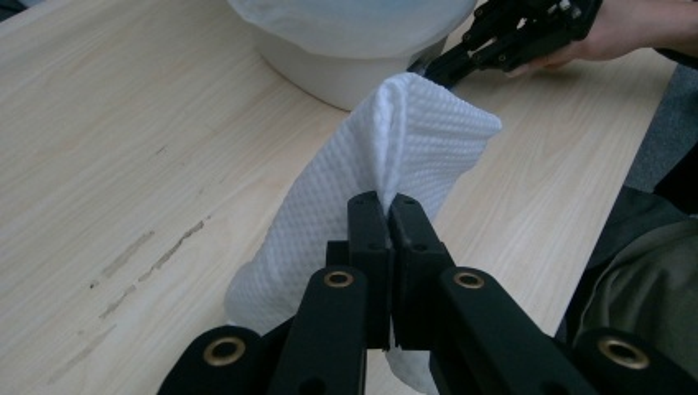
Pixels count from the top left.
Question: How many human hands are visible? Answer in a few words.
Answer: One hand

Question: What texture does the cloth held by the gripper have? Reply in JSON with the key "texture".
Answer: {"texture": "waffle-like, dimpled"}

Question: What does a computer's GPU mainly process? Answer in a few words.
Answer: Graphics and images

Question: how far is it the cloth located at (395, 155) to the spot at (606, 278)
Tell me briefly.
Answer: Roughly 14.5 inches.

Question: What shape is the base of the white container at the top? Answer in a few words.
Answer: Round

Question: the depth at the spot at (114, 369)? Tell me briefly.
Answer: Maybe 9.2 inches.

